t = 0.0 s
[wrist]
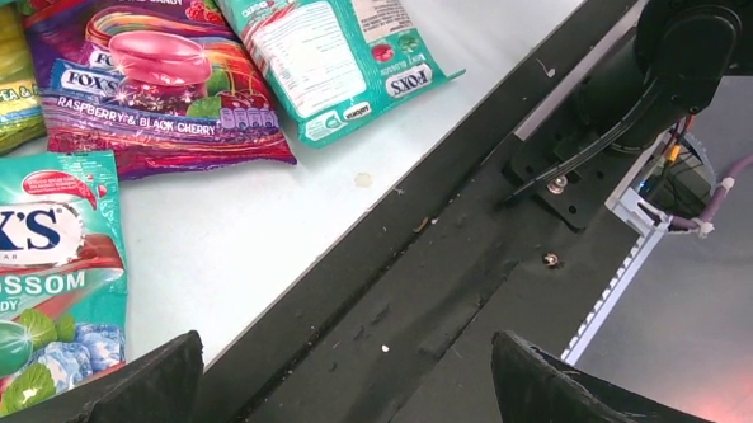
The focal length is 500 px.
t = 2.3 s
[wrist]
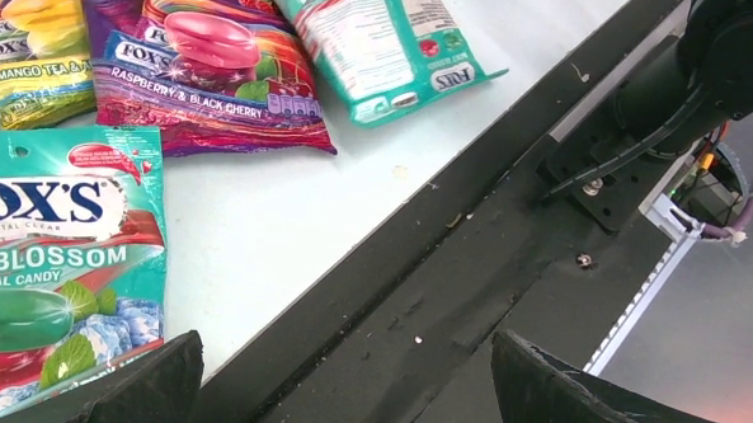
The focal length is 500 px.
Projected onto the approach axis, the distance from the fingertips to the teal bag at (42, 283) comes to 6.5 centimeters.
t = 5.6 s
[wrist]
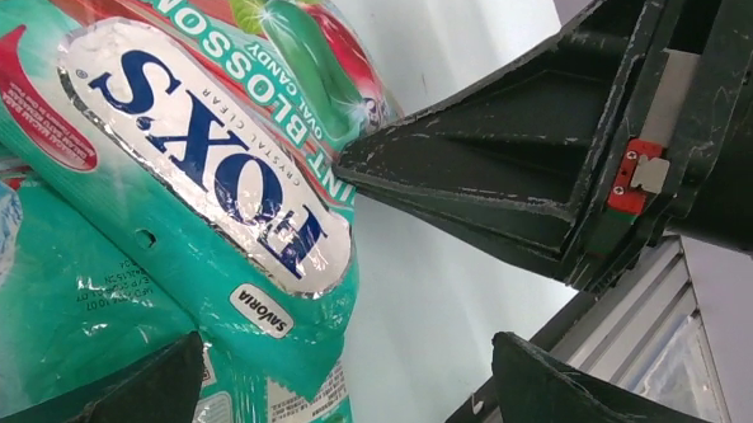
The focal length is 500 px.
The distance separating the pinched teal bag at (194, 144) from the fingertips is 7.1 centimeters.
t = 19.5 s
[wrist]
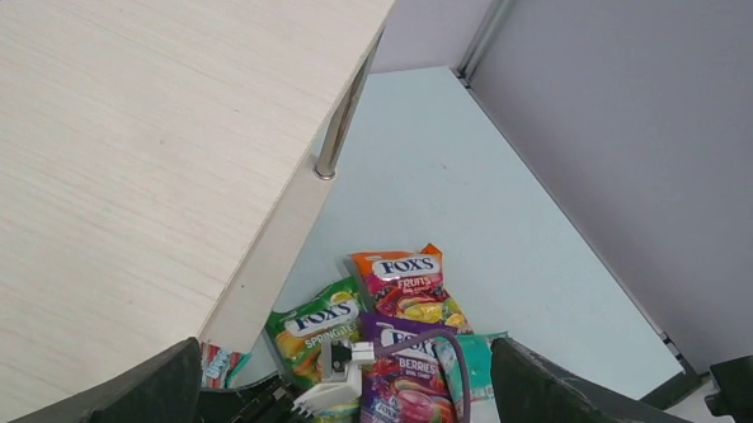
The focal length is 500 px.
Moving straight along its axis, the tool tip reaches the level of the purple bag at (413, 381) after 20.0 centimeters.
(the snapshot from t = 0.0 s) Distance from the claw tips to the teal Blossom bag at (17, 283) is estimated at 17.9 centimeters.
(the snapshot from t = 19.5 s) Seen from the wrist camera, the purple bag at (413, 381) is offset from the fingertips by 7.5 centimeters right.
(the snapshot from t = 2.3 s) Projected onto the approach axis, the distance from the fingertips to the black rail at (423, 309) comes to 9.7 centimeters.
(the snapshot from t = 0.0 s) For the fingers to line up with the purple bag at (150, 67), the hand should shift 10.6 centimeters left.
